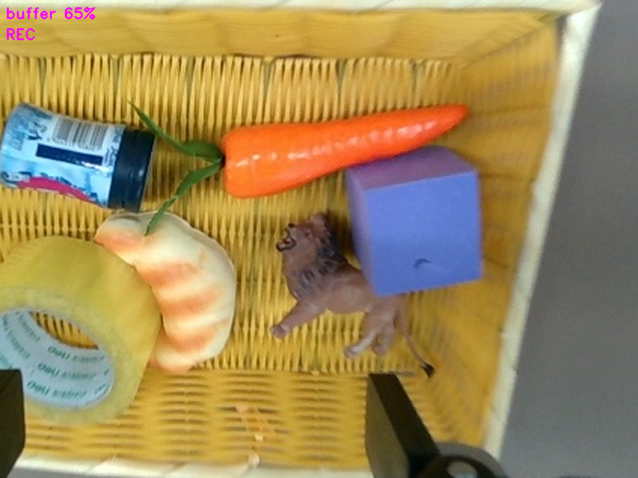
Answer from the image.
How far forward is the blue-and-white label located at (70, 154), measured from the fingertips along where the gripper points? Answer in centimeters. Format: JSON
{"estimate_cm": 15.5}
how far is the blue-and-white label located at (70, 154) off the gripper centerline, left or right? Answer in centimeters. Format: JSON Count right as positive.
{"right_cm": -7.8}
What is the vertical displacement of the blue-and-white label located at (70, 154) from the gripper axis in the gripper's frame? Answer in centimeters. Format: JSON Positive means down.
{"down_cm": -5.3}
